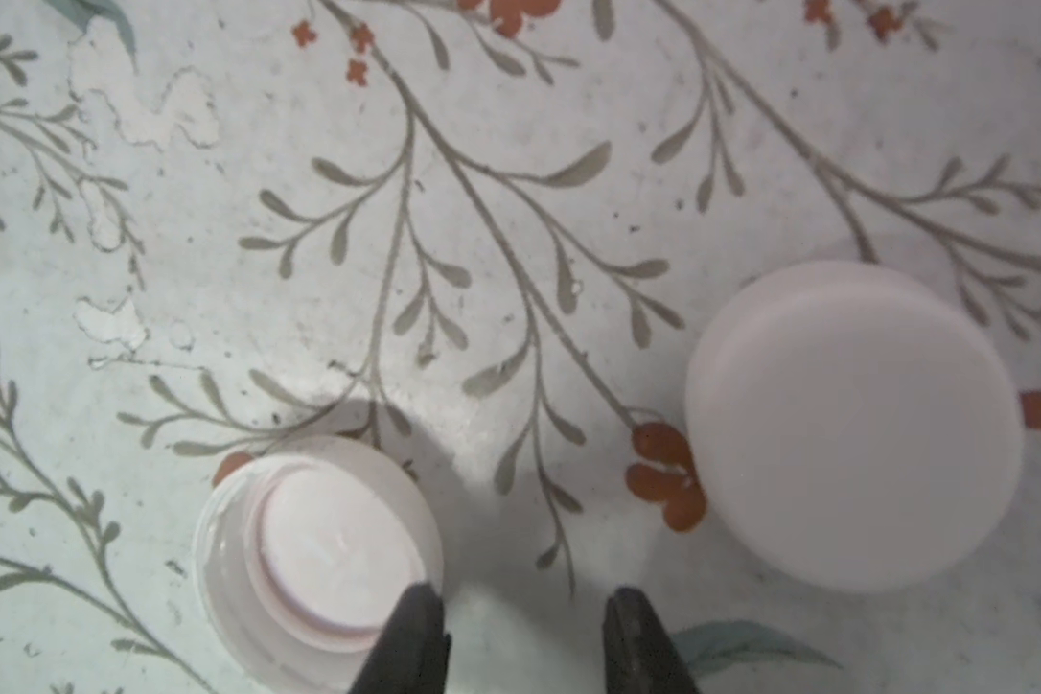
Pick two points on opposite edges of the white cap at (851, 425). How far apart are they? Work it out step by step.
Real size ≈ 3.8 cm
Endpoints: (760, 555), (940, 300)
Size in pixels = √((940 − 760)² + (555 − 300)²) = 312 px
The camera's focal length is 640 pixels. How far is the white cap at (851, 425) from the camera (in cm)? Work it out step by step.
Distance = focal length × real size / size in pixels = 640 × 3.8 / 312 = 7.8 cm
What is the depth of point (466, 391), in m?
0.10
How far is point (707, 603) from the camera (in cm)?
10.0
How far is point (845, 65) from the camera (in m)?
0.09
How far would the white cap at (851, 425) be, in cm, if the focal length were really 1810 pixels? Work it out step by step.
Distance = focal length × real size / size in pixels = 1810 × 3.8 / 312 = 22.0 cm
